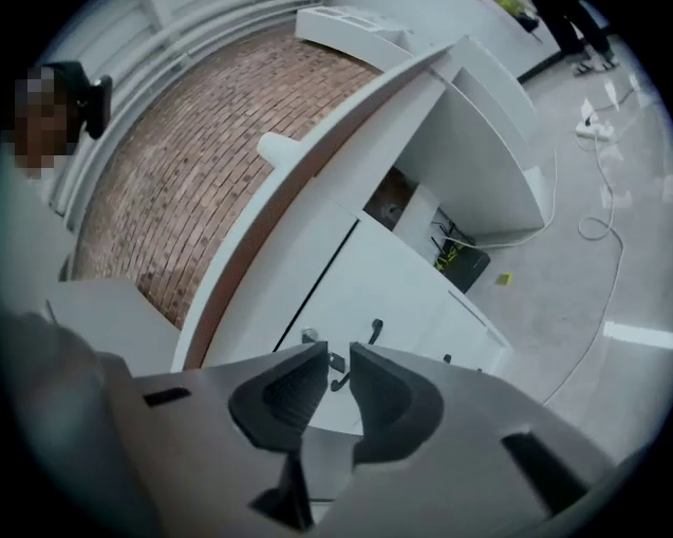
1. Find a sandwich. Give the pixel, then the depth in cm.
I can't answer that: there isn't a sandwich in the photo.
2. Find a dark handle and give the pixel.
(375, 332)
